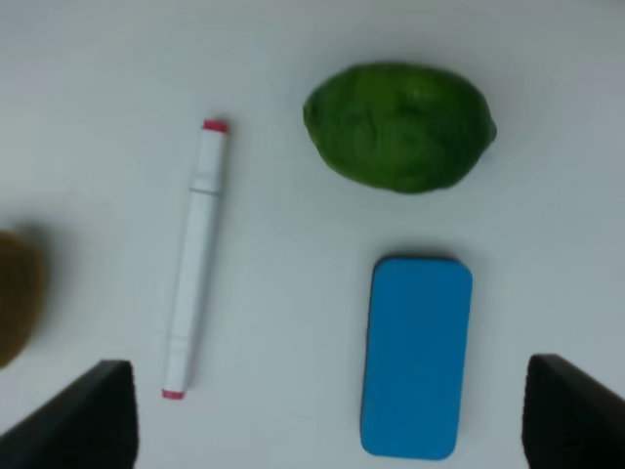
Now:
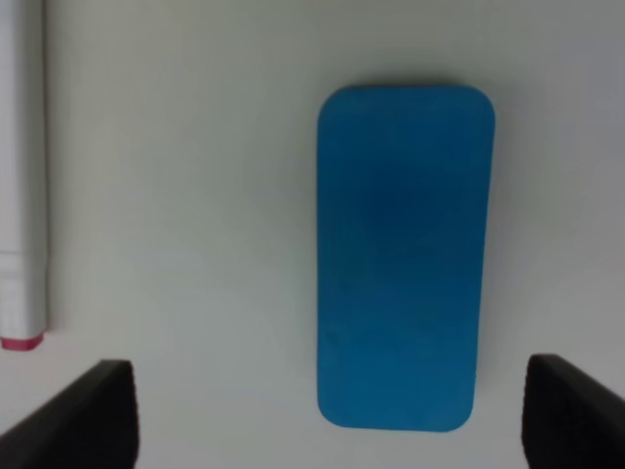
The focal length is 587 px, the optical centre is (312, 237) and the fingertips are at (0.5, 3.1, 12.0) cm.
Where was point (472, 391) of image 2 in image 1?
[456, 432]
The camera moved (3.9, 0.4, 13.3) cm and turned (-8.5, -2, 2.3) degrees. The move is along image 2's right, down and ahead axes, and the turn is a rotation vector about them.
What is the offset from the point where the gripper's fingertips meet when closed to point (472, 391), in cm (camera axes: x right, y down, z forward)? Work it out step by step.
In image 1: (456, 432)
Lens distortion: small
With the camera's turn undone = (456, 432) rotated by (8.5, 2, -2.3) degrees = (478, 334)
Parallax in y = 334 - 391 = -57 px
Pixels from centre = 334 - 237 = 97 px
Depth = (focal length * move down - pixels from centre * move ahead) / parallax = (587 * 0.4 - 97 * 13.3) / (-57) = (234.8 - 1290.1) / (-57) = -1055.3 / (-57) = 18.5 cm
Right of the camera = (x - centre x) * depth / focal length = (472 - 312) * 18.5 / 587 = 5.0 cm
Down from the camera = (y - centre y) * depth / focal length = (391 - 237) * 18.5 / 587 = 4.9 cm
Offset = (right, down, depth) - fingertips = (5.0, 4.9, 18.5) - (0.5, 3.1, 12.0) = (4.5, 1.8, 6.5) cm
Between the fingers? no
